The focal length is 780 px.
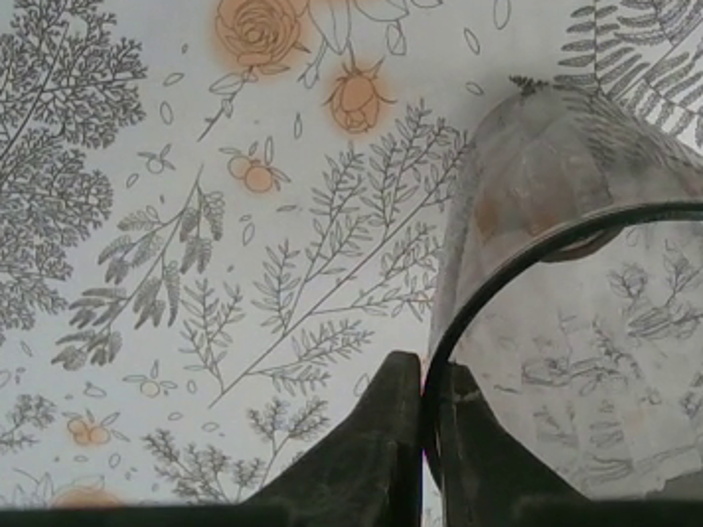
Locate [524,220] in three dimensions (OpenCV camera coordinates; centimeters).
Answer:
(3.1, -0.8, 13.6)

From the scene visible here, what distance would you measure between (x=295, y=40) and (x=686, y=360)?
0.16 meters

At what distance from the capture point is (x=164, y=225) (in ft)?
0.95

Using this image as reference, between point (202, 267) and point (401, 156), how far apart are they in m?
0.09

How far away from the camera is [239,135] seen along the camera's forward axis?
0.27m

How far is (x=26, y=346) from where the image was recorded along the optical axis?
32.4cm

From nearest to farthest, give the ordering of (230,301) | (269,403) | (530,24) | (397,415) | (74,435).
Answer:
(397,415)
(530,24)
(230,301)
(269,403)
(74,435)

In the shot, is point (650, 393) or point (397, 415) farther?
point (650, 393)

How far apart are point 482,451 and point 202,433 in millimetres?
257

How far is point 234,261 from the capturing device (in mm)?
293

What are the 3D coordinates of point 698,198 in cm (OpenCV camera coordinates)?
(5.5, -1.0, 11.9)

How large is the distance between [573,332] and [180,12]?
6.31 inches

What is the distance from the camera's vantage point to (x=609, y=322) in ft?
0.63

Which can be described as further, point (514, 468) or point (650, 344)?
point (650, 344)

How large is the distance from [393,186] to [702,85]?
4.21 inches

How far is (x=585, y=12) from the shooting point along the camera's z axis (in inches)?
9.29

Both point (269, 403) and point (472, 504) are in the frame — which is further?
point (269, 403)

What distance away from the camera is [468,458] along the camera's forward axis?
91 millimetres

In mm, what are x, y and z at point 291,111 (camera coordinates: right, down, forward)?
(-20, -51, 264)

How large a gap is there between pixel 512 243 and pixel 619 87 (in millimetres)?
141

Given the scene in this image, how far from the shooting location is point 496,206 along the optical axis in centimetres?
15.7

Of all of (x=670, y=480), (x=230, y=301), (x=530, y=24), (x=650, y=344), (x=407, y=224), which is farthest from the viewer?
(x=230, y=301)

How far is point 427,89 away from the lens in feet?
0.83
